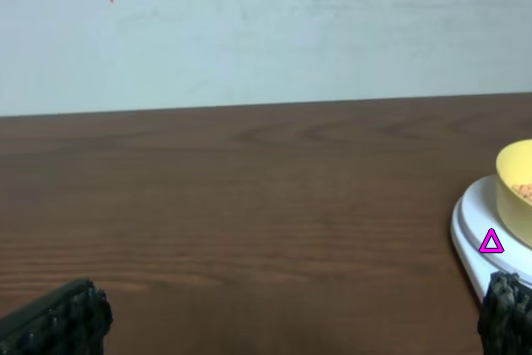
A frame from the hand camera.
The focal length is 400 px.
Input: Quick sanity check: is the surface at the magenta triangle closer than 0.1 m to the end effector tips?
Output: No.
